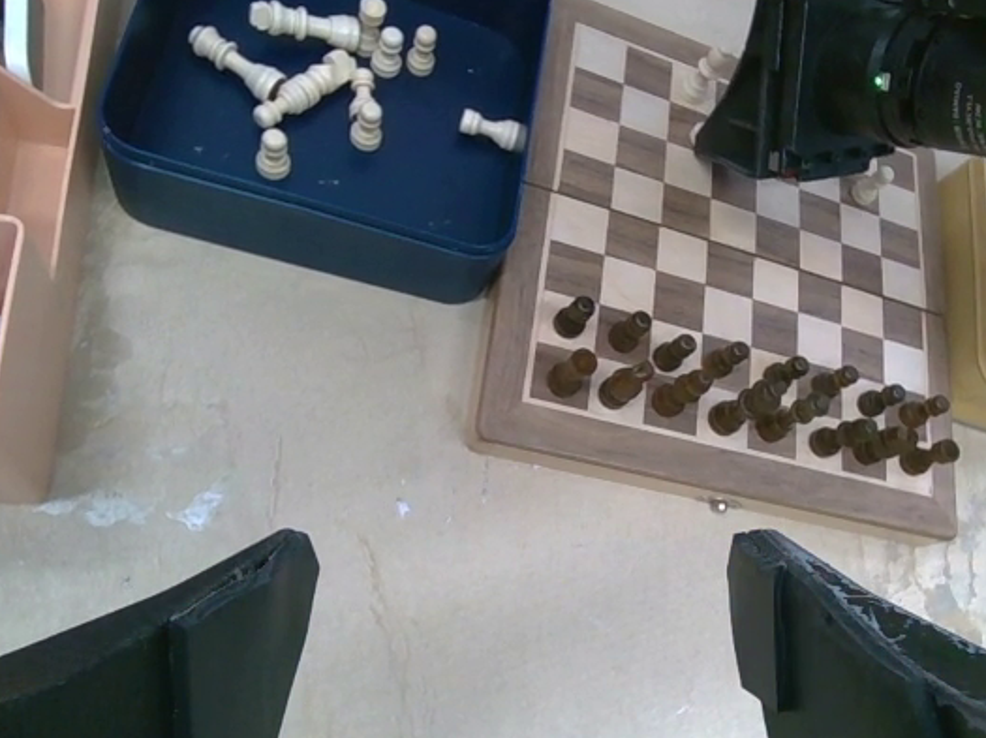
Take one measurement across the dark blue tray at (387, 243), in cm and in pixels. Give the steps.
Actual size ≈ 16.9 cm
Edge pixels: (114, 72), (457, 124)
Size in pixels = √((457 − 114)² + (124 − 72)²) = 347 px
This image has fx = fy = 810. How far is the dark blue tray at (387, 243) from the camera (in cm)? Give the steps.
Distance = focal length × actual size ÷ size in pixels = 810 × 16.9 ÷ 347 = 39.4 cm
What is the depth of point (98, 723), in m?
0.08
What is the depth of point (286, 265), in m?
0.40
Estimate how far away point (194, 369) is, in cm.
36.8
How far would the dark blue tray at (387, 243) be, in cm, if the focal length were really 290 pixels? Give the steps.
Distance = focal length × actual size ÷ size in pixels = 290 × 16.9 ÷ 347 = 14.1 cm
